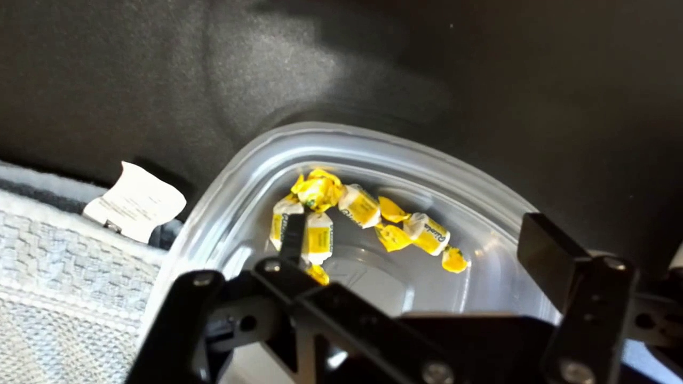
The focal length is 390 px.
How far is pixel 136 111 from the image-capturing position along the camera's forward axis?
19.0 cm

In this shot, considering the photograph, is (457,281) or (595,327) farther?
(457,281)

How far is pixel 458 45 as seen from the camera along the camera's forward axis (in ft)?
0.590

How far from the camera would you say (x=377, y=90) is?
0.187 meters

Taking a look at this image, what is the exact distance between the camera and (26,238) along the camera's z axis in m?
0.194

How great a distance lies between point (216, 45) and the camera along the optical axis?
179 millimetres

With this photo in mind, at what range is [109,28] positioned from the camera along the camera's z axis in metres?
0.176

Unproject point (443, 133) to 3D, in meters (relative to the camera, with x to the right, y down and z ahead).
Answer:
(0.050, -0.030, 0.195)

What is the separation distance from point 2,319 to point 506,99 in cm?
29.1

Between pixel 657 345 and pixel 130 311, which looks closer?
pixel 657 345

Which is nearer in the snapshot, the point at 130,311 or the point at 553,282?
the point at 553,282

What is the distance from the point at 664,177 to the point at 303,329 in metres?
0.214

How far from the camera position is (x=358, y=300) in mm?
93

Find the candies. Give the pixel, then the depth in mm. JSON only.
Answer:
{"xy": [359, 205], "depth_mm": 190}

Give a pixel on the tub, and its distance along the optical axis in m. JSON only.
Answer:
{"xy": [325, 142], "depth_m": 0.188}

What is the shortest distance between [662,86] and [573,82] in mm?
44

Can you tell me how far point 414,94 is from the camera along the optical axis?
18.8cm

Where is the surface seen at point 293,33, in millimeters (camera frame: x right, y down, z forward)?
(-23, -72, 177)

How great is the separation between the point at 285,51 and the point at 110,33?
7.9cm
